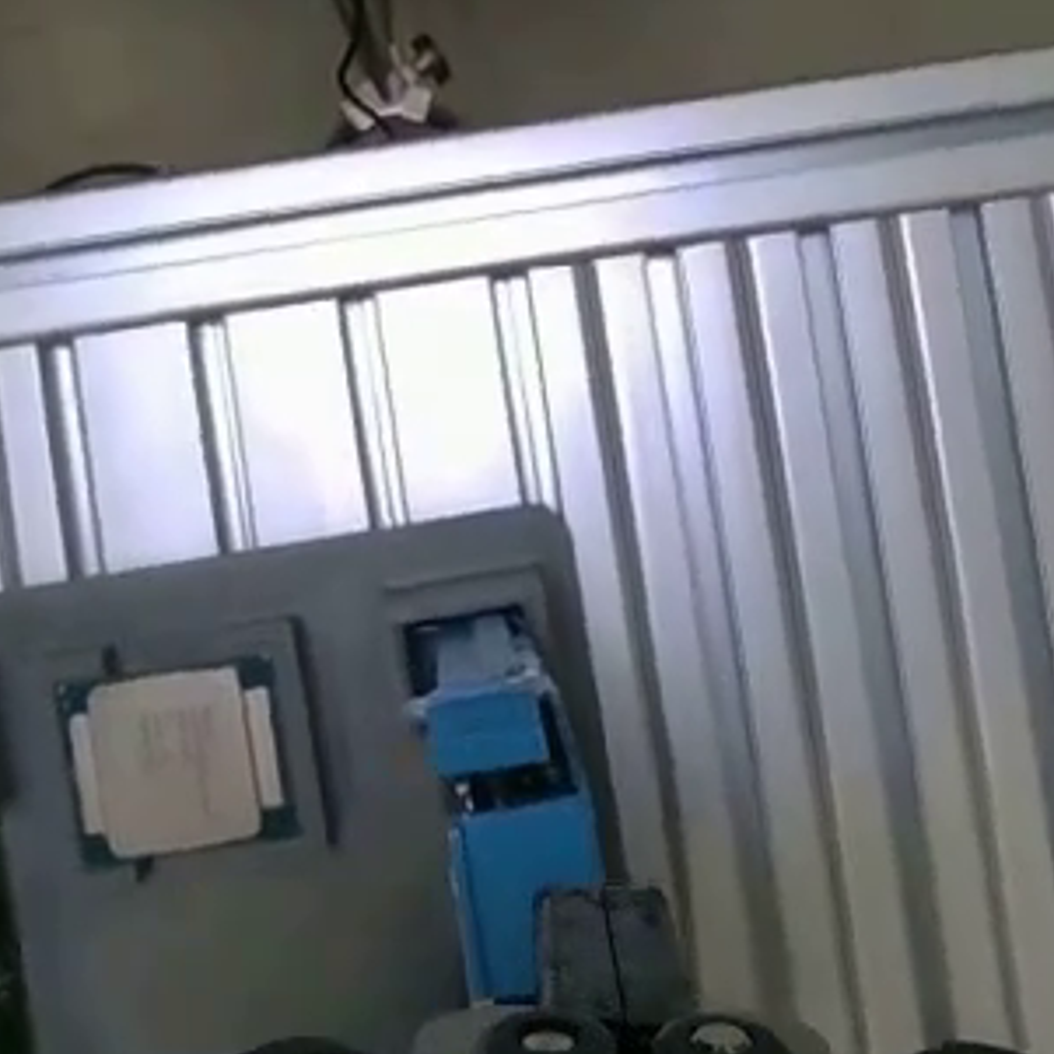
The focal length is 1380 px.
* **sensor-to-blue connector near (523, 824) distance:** 19.0 cm
